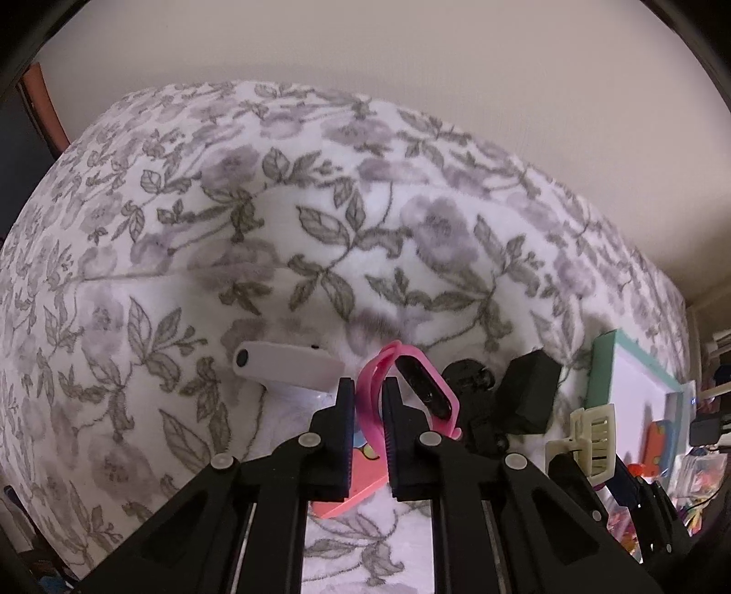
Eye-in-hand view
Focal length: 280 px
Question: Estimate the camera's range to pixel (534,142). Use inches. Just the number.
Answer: 10.4

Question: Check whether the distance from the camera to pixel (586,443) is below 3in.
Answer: No.

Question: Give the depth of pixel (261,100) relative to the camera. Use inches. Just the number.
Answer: 10.5

